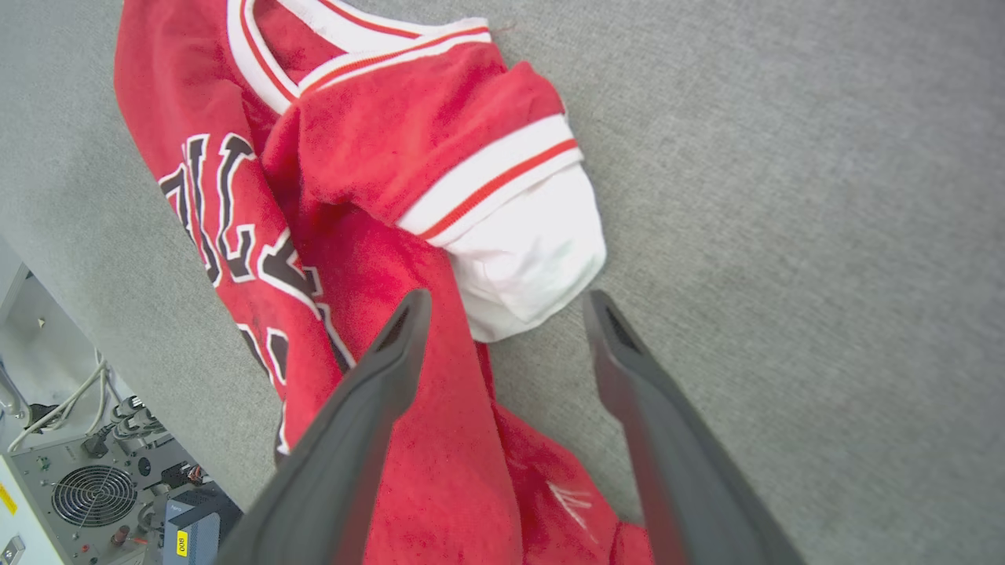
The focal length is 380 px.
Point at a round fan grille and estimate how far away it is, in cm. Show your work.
Position in the image: (95, 495)
Edge pixels: (94, 465), (94, 526)
Size in pixels = 526 − 465 = 61 px
Physical size ≈ 9.4 cm
Depth = focal length × physical size ÷ size in pixels = 380 × 9.4 ÷ 61 = 58.6 cm
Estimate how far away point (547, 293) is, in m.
0.14
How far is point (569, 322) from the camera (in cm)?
15.6
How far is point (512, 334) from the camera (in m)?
0.16
